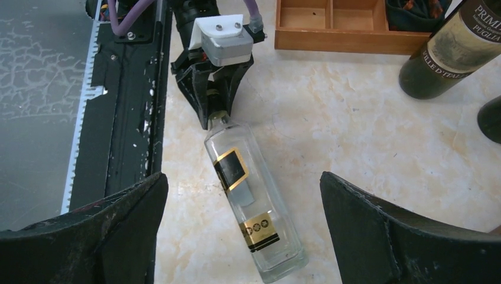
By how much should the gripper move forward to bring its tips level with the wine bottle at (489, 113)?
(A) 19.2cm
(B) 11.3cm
A

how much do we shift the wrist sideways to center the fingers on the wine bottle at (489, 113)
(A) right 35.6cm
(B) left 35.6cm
A

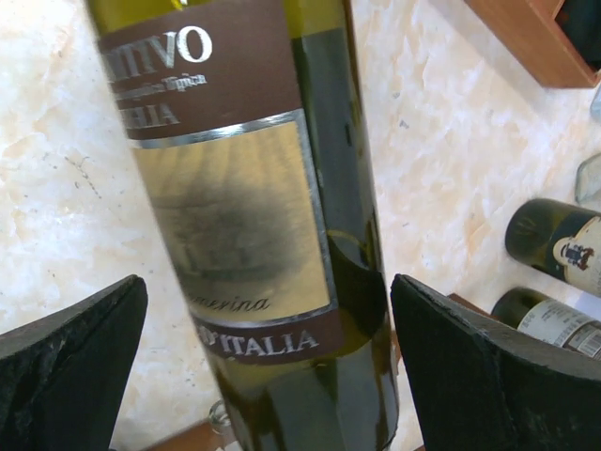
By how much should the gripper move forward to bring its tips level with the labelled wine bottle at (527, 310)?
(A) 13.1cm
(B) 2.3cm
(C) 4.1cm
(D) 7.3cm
A

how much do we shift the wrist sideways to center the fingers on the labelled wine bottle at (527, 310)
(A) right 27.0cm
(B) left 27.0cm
A

